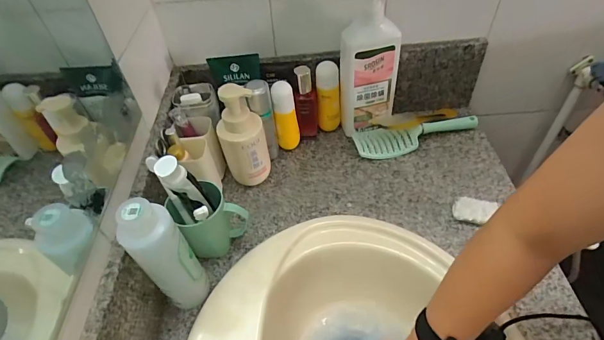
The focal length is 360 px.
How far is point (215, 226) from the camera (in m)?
0.526
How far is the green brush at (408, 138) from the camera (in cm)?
71.1
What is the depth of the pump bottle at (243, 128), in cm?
62.4
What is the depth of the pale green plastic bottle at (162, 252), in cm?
47.5
